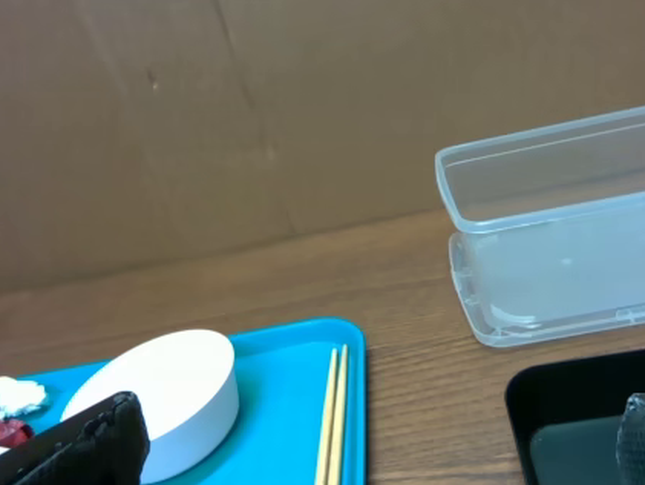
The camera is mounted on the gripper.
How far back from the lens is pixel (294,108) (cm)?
~58.7 centimetres.
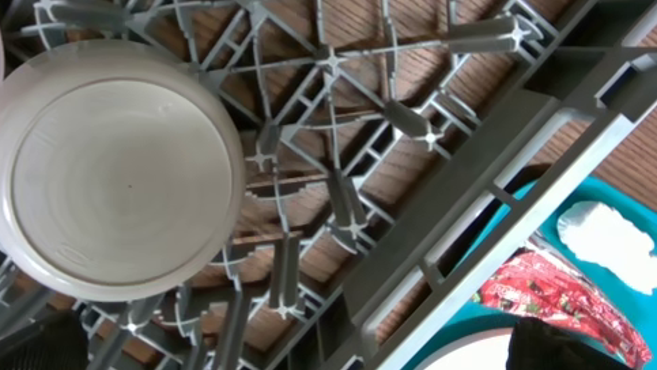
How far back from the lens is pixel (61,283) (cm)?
~17.1 centimetres.
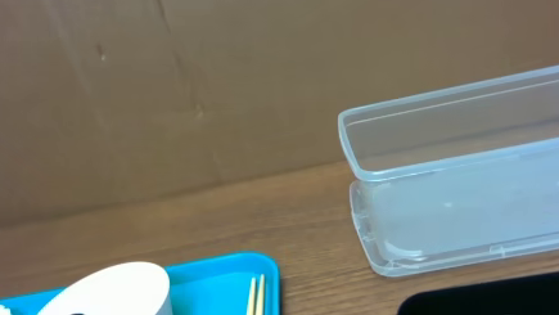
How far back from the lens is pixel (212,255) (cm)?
~47.7 centimetres.
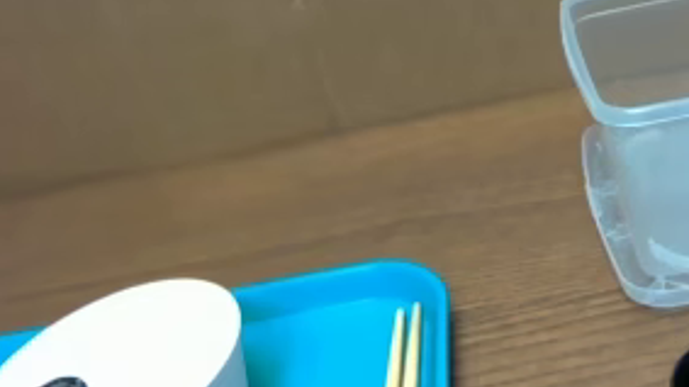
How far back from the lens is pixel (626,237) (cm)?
~41.3 centimetres.
